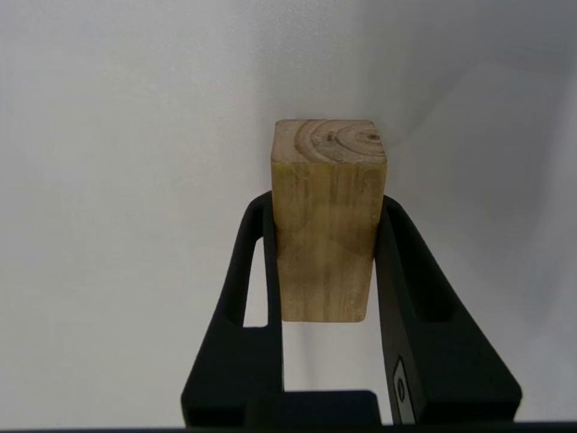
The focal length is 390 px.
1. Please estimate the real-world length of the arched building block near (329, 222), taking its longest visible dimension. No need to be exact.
7 cm
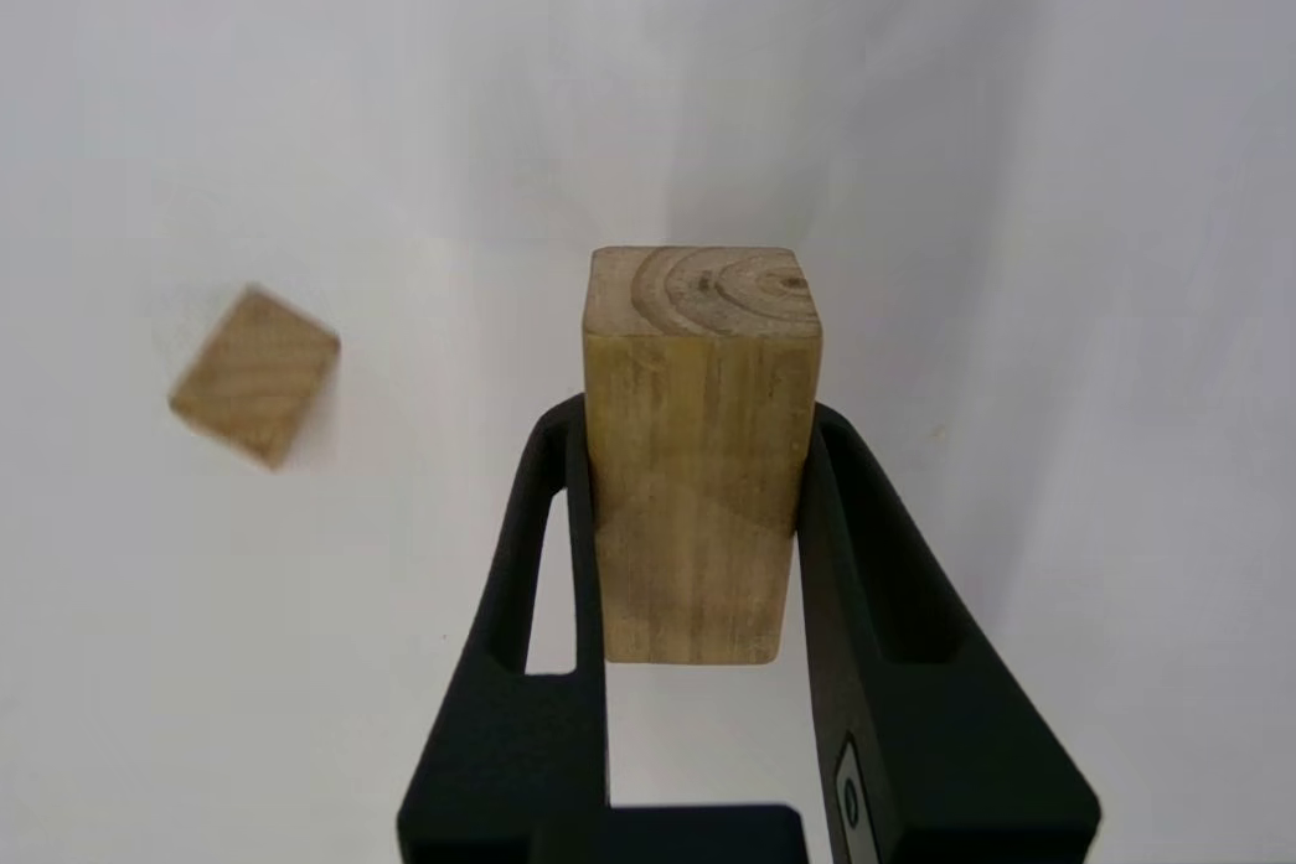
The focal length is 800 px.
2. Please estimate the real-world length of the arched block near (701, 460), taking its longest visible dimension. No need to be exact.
7 cm
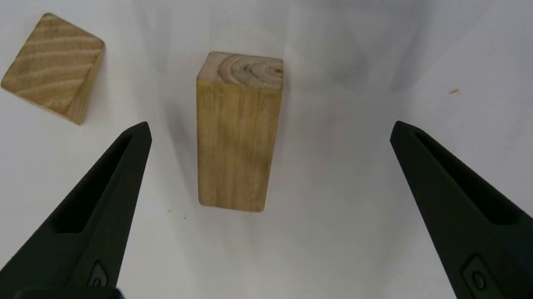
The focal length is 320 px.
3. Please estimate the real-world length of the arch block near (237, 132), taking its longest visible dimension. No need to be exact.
6 cm
